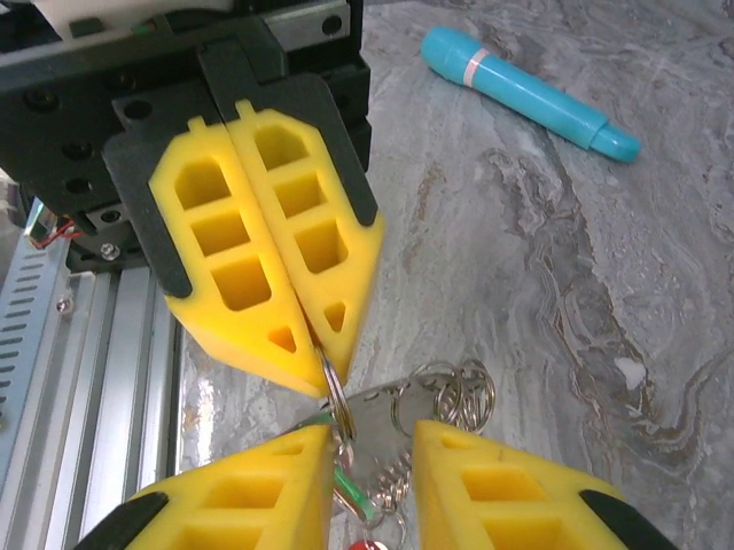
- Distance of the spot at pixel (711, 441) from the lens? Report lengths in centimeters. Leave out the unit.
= 27
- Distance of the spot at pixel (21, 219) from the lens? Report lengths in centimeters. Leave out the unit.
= 38
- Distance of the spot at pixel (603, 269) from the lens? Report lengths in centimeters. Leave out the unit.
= 34
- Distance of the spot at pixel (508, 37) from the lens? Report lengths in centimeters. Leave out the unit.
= 52
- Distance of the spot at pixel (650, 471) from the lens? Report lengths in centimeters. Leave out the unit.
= 26
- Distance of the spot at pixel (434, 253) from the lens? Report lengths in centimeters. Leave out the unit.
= 35
